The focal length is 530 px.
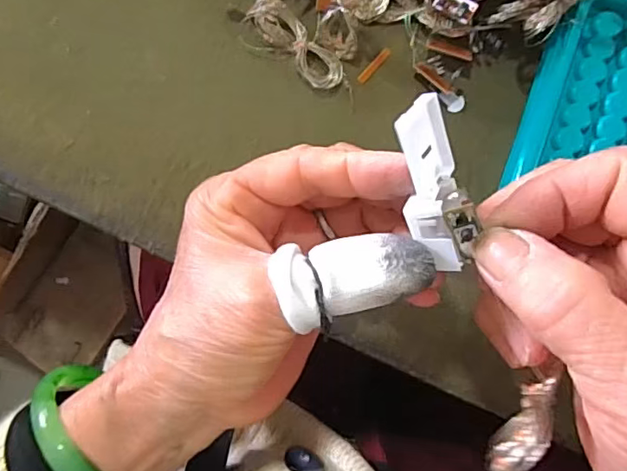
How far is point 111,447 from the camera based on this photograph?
0.670 feet

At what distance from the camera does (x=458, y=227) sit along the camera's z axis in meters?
0.168

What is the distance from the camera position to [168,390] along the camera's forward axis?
0.187m

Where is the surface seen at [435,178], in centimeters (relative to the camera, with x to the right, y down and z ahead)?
(3.7, -1.8, 17.1)

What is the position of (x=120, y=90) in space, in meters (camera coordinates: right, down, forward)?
(-0.098, -0.073, 0.256)

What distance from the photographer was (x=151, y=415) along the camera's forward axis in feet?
0.642

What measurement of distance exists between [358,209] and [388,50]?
10.4 centimetres

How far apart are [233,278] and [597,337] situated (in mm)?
103

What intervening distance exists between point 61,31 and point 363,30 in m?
0.156

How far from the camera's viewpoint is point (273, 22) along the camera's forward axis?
0.837 ft

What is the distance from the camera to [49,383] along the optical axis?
8.83 inches

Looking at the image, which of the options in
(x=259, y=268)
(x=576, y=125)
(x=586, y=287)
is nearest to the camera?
(x=586, y=287)

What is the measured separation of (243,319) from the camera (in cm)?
17.2

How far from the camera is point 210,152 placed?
26.5cm

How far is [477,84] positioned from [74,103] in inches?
8.05

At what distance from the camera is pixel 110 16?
0.845ft

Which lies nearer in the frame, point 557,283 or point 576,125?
point 557,283

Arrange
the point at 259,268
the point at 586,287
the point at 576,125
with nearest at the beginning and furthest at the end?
the point at 586,287, the point at 259,268, the point at 576,125

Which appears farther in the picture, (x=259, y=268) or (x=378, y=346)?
(x=378, y=346)

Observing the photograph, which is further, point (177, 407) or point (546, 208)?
point (177, 407)

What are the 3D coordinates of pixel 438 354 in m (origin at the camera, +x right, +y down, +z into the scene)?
(0.059, 0.057, 0.271)

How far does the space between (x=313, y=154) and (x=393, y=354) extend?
0.413ft

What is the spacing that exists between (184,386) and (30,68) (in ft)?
0.604
